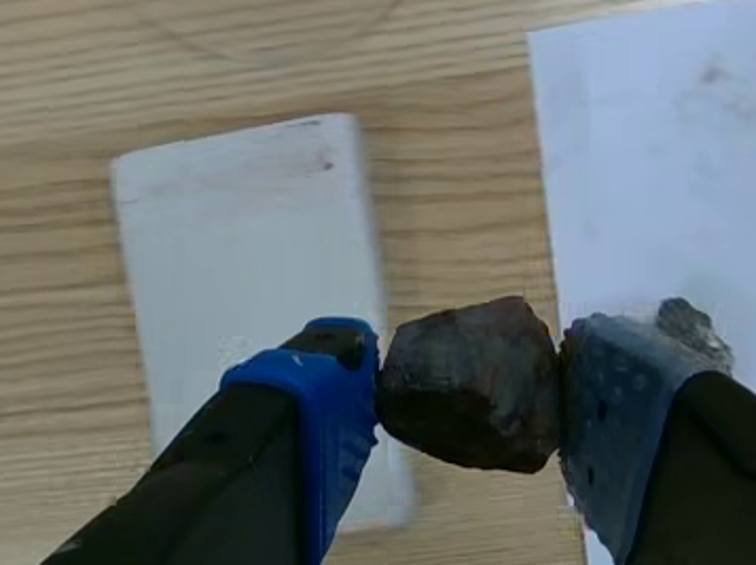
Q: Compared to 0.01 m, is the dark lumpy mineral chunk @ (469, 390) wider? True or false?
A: True.
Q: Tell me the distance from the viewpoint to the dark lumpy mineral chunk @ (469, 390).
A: 11.9 cm or so.
